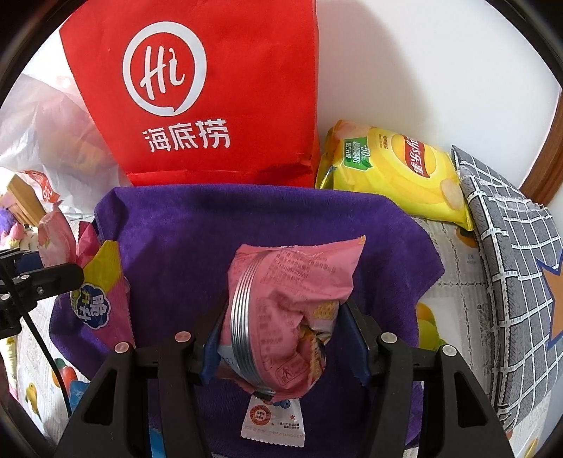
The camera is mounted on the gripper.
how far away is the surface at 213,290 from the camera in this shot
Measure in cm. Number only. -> 17.2
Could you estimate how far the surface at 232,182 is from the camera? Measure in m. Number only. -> 0.192
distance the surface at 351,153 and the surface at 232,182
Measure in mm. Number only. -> 116
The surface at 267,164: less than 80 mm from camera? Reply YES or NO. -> NO.
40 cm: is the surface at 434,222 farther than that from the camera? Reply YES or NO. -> NO.
